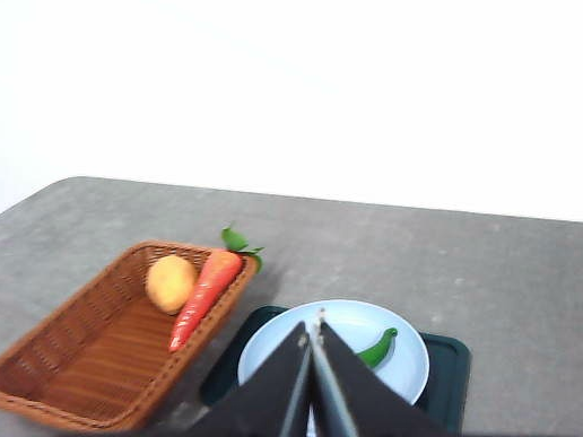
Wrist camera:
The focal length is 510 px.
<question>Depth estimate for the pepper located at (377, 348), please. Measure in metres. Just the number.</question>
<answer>0.54</answer>
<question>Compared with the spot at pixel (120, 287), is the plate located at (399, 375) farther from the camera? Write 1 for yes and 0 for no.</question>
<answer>0</answer>
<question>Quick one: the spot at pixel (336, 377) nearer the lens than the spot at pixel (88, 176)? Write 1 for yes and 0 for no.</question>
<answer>1</answer>
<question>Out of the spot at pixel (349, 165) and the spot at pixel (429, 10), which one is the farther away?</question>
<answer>spot at pixel (349, 165)</answer>
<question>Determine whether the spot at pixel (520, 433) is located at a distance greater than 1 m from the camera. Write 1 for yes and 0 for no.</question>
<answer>0</answer>
